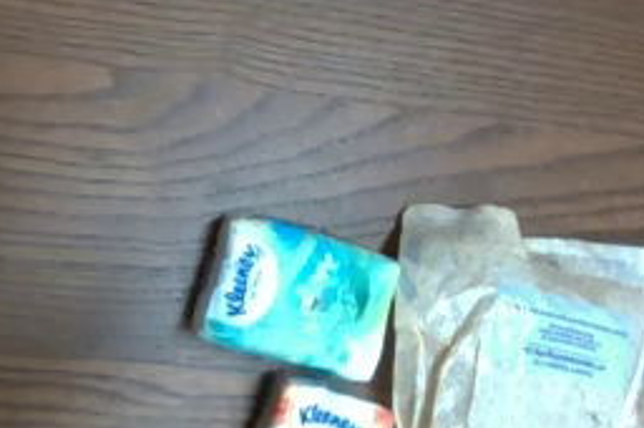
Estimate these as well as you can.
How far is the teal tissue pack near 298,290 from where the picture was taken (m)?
Roughly 0.327 m from the viewpoint.
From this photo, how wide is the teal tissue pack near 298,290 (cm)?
Around 5.3 cm across.
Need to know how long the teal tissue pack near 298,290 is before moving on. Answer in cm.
Estimated 7.6 cm.
